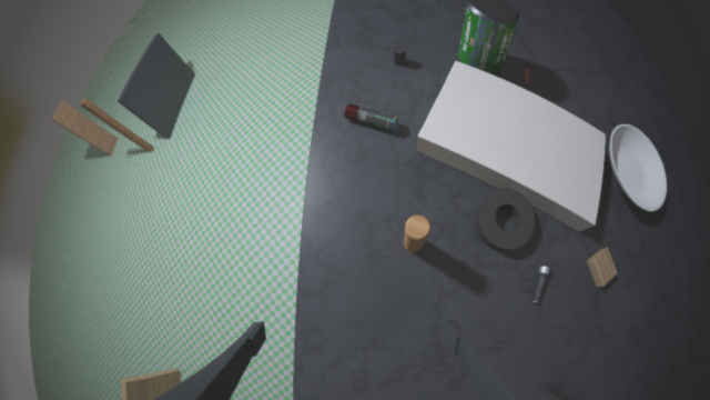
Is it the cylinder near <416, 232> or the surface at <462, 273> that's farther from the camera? the surface at <462, 273>
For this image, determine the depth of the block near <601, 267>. 23.4 cm
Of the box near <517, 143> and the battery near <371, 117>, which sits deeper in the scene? the battery
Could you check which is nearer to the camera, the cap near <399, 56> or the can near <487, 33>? the can
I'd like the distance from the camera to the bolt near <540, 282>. 25.4 cm
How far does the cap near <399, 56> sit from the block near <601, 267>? 40.2 cm
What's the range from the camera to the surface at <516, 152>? 27.7 cm
